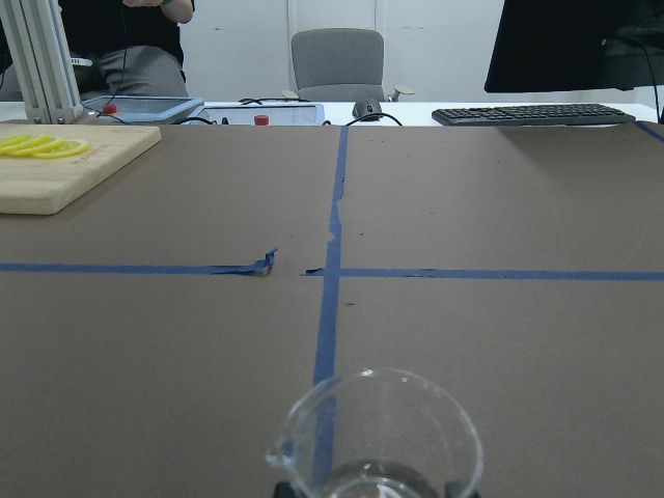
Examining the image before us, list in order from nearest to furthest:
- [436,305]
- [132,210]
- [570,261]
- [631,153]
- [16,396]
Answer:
[16,396]
[436,305]
[570,261]
[132,210]
[631,153]

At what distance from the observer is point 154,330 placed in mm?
269

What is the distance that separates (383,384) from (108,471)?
122 millimetres

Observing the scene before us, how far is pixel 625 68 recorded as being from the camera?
2.458 feet

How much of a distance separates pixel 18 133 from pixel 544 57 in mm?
712

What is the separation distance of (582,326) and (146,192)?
1.244 ft

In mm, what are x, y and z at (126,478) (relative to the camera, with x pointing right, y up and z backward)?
(-81, -90, -187)

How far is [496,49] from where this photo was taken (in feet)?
2.244

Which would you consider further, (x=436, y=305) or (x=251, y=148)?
(x=251, y=148)

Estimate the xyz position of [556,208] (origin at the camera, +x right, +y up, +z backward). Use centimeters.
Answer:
(19.7, 3.5, -42.2)

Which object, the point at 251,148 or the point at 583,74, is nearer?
the point at 251,148

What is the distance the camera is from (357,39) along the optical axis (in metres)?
2.213

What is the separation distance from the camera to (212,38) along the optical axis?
240.0 cm

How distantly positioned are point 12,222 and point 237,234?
189 millimetres

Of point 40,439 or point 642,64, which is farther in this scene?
point 642,64

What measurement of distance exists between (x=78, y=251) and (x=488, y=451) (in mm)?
304

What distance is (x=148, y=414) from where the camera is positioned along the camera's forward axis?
0.215 m

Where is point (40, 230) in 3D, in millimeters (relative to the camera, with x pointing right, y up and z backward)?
(-232, 13, -380)

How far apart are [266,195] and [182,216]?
0.263 ft

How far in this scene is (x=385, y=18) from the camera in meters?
2.344

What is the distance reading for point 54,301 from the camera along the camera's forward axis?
0.965 ft

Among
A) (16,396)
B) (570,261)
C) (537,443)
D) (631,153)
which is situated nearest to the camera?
(537,443)

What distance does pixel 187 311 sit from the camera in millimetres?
285
